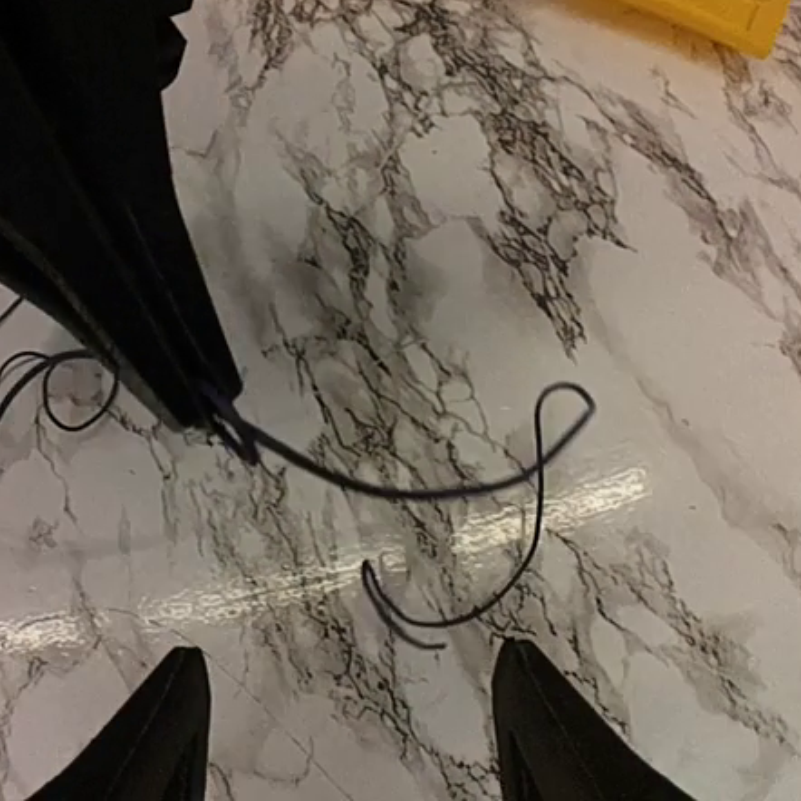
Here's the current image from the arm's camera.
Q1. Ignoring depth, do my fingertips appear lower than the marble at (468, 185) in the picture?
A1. yes

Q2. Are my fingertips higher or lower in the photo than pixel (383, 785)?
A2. higher

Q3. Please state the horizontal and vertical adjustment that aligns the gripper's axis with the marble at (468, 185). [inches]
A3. 2.1 inches right / 1.6 inches up

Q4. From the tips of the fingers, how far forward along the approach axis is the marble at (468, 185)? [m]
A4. 0.211 meters

